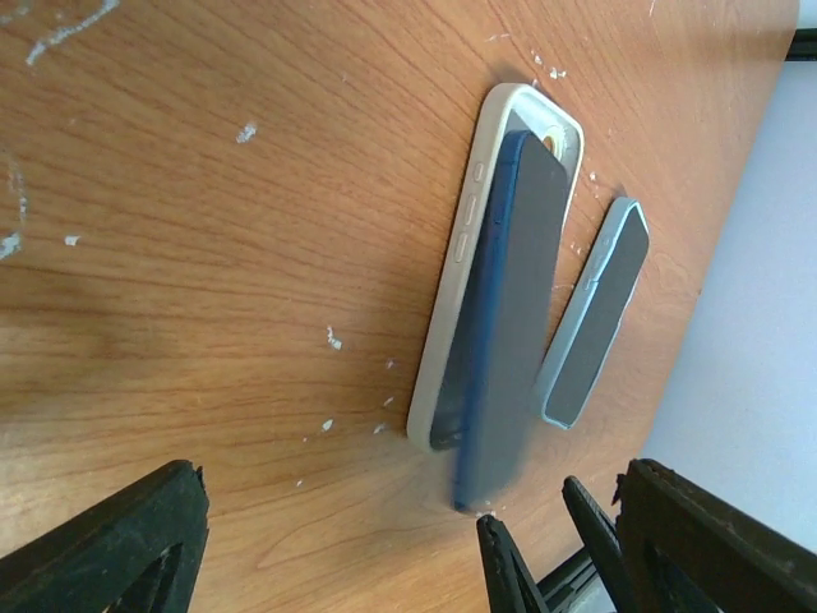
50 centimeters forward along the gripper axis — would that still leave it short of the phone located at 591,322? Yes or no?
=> no
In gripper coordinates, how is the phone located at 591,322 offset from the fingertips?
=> right 114 millimeters, then down 69 millimeters, then forward 212 millimeters
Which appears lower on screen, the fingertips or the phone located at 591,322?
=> the fingertips
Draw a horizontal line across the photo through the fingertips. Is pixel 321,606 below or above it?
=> below
